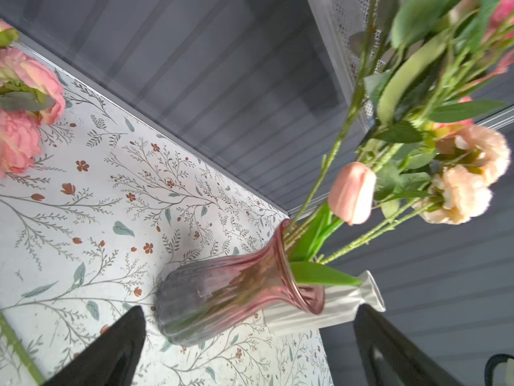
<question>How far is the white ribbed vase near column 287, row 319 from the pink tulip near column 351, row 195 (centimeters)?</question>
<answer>approx 39.0 cm</answer>
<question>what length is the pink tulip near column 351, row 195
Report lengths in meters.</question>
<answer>I'd guess 0.045 m.</answer>
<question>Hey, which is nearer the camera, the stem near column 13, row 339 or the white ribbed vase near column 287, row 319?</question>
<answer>the stem</answer>
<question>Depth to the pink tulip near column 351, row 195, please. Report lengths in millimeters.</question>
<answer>Maybe 165 mm.</answer>
